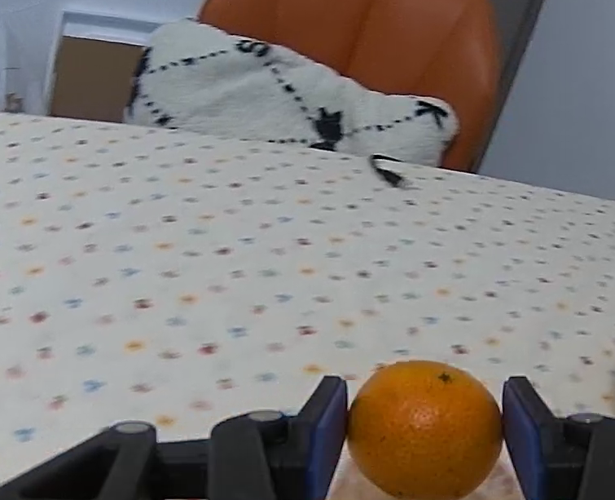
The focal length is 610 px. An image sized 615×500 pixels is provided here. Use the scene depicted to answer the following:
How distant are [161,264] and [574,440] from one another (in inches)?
11.27

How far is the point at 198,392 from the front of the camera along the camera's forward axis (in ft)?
0.908

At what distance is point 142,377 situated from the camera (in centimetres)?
27.7

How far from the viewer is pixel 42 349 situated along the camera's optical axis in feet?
0.898

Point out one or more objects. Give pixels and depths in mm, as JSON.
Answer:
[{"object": "orange chair", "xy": [371, 28], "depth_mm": 941}, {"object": "white cushion", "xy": [289, 102], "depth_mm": 848}]

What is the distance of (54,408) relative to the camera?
9.76 inches

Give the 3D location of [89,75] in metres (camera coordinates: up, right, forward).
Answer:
(0.464, -0.613, 1.541)

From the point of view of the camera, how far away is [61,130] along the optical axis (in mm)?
466

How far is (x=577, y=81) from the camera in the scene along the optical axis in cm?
149.8

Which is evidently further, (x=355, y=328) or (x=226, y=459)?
(x=355, y=328)

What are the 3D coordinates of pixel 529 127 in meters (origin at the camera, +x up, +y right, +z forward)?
(0.374, 0.662, 1.723)

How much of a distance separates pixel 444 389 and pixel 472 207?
0.395 m

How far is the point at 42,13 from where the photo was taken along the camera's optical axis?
152.2cm

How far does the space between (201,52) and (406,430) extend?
793 mm

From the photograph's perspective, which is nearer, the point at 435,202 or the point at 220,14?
the point at 435,202

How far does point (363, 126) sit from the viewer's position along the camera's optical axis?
86.0 cm

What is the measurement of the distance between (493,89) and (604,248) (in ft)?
1.410

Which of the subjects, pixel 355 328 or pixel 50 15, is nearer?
pixel 355 328
